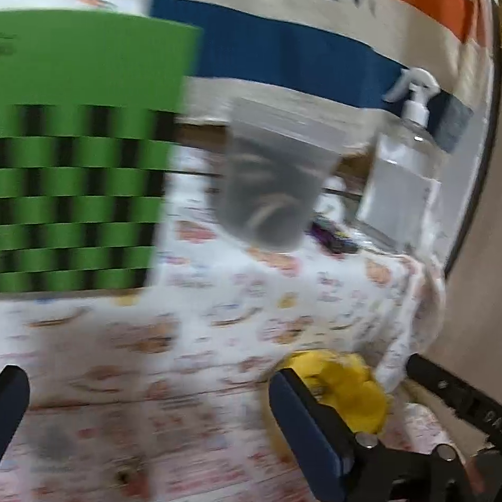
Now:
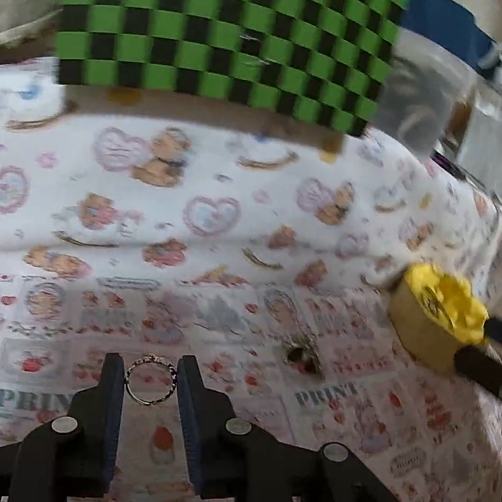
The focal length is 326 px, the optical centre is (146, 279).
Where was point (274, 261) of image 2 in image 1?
[108, 387]
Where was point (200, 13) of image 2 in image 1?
out of view
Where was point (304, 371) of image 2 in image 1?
[130, 494]
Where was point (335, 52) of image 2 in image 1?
[78, 213]
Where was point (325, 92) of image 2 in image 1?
[79, 258]
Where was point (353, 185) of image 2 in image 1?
[173, 314]
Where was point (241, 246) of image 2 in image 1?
[66, 382]
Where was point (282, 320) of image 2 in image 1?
[115, 443]
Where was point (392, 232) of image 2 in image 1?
[249, 338]
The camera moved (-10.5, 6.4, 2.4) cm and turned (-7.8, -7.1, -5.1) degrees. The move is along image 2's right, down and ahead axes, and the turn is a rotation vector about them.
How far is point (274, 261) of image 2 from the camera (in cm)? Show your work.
In image 1: (108, 387)
Lens distortion: too large to triangulate
Estimated depth ≈ 24.0 cm
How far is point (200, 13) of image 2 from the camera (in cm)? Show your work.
In image 1: out of view, so can't triangulate
Estimated depth ≈ 10.3 cm
